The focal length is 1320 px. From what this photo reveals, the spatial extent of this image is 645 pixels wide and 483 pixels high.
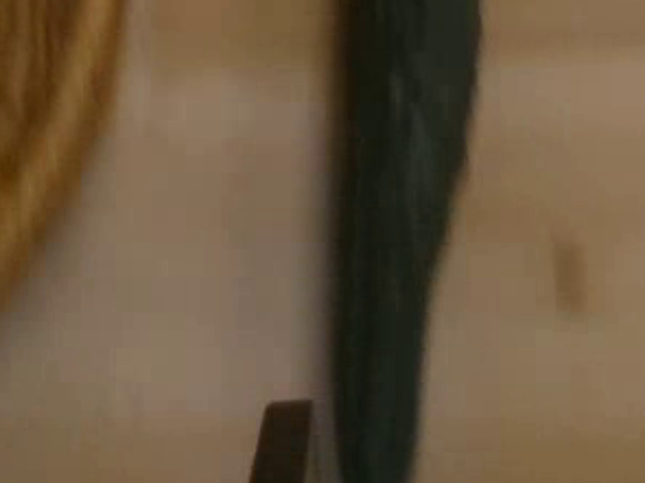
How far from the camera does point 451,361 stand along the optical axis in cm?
34.7

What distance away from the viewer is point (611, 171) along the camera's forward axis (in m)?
0.350

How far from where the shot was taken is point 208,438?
0.353 meters

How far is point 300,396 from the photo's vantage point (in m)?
0.352

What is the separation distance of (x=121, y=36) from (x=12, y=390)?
102mm

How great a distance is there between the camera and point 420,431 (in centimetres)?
34.6

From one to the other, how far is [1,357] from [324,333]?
88mm

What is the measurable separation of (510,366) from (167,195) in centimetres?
10.4

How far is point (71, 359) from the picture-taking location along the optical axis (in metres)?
0.361

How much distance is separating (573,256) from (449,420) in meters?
0.054

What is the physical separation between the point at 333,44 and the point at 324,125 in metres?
0.023

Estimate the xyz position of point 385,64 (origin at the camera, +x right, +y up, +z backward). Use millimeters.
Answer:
(17, 47, -349)

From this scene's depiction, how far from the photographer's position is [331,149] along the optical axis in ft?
1.183

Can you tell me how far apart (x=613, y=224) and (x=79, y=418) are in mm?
151

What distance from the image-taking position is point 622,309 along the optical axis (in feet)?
1.129

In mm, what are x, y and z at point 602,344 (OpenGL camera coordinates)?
(73, -27, -343)

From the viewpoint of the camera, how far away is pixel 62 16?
0.371 m

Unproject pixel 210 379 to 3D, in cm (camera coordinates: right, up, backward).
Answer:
(-3.0, -3.7, -35.5)
